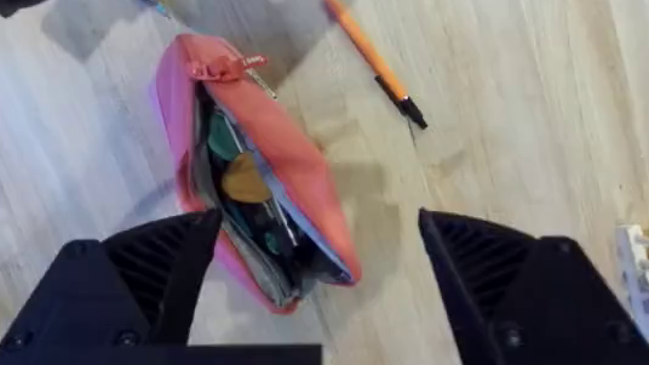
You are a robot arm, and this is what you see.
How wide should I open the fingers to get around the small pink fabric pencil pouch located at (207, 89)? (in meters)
0.10 meters
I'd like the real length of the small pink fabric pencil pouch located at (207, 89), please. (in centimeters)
21 centimeters
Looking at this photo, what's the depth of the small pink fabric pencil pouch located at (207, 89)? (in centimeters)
28 centimeters
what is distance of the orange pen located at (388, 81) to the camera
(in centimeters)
39 centimeters
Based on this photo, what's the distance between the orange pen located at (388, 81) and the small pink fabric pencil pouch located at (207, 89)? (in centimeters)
17 centimeters
